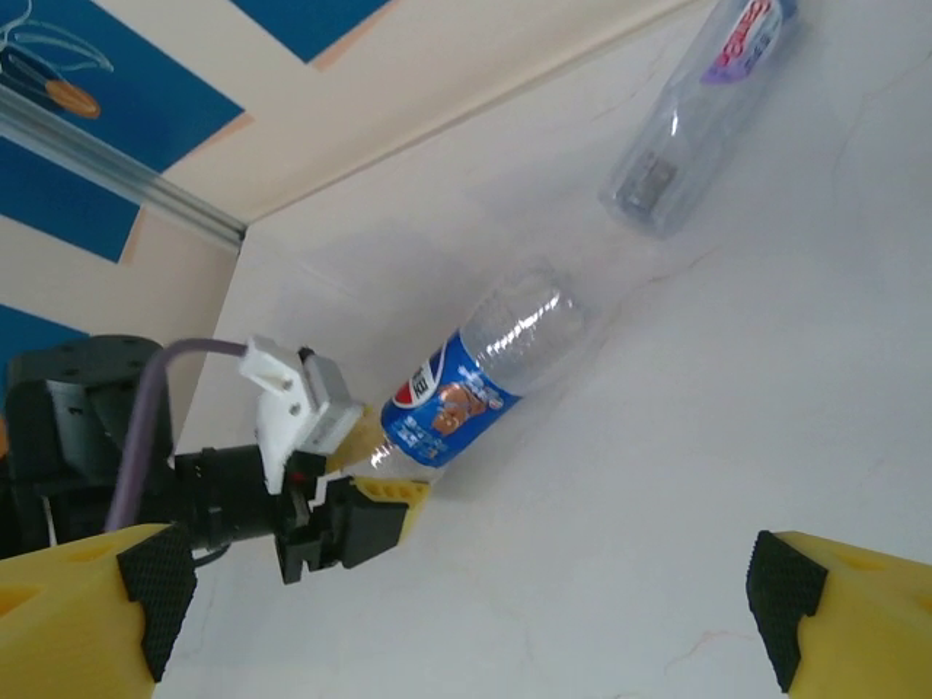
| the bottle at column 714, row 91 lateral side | right |
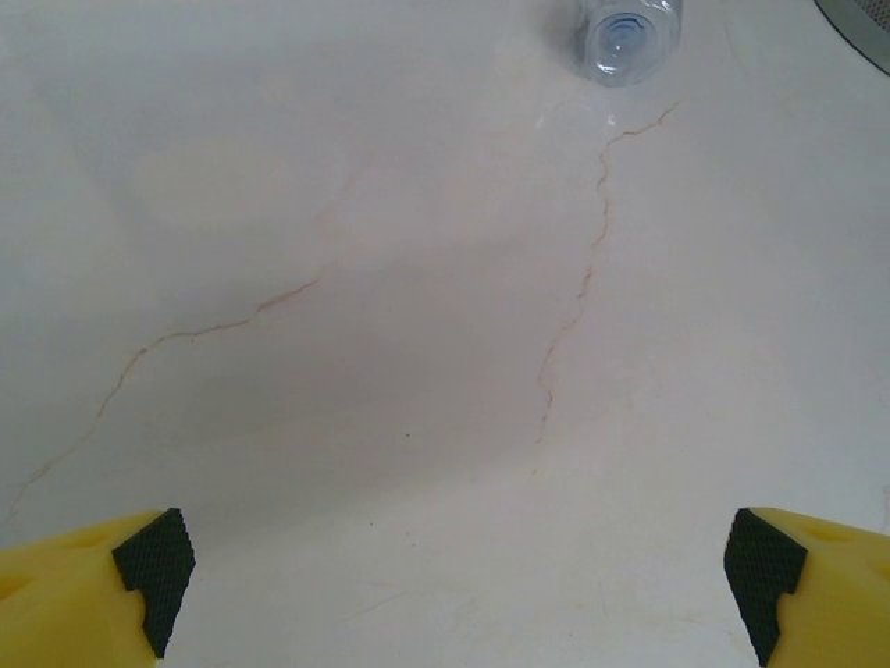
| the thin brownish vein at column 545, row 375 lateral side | right |
